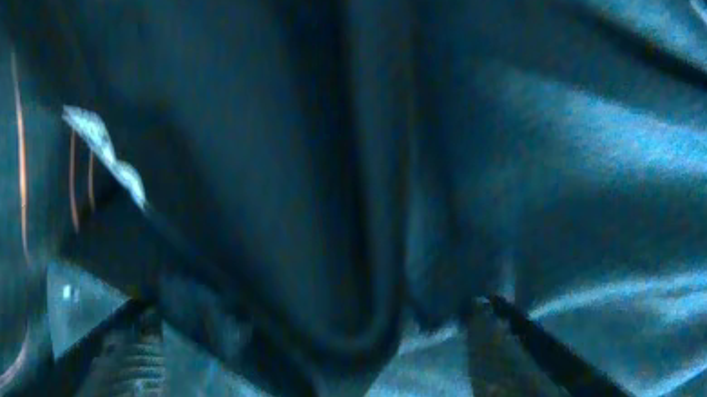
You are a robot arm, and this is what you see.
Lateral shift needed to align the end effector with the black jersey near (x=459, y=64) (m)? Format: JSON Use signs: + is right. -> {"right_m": 0.031}
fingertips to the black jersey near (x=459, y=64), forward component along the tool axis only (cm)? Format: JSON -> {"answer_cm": 4.6}
